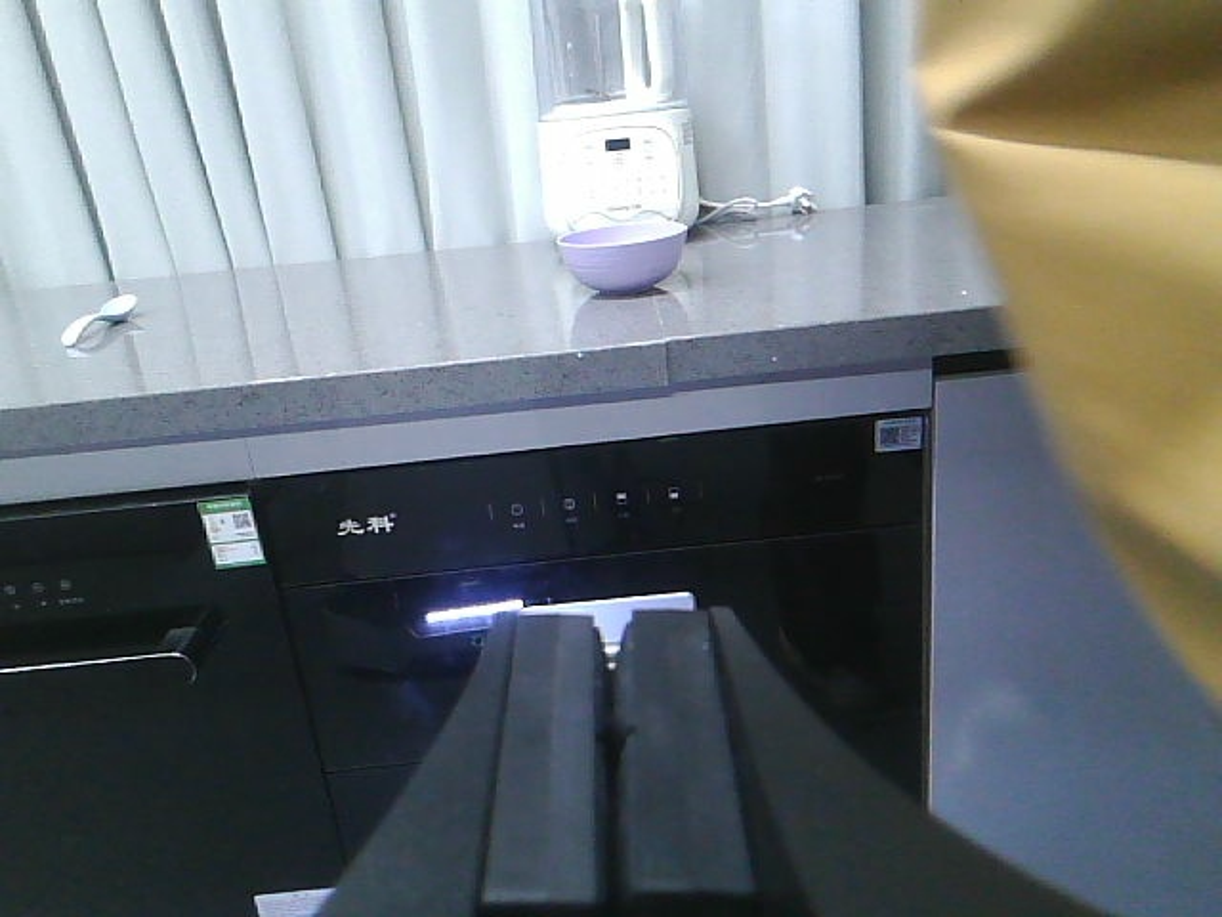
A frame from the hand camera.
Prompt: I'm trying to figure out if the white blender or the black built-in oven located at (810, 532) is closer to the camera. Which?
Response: black built-in oven

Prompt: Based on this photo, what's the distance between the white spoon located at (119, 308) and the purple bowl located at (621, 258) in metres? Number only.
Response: 0.605

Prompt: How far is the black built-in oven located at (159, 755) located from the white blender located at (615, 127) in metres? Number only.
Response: 0.855

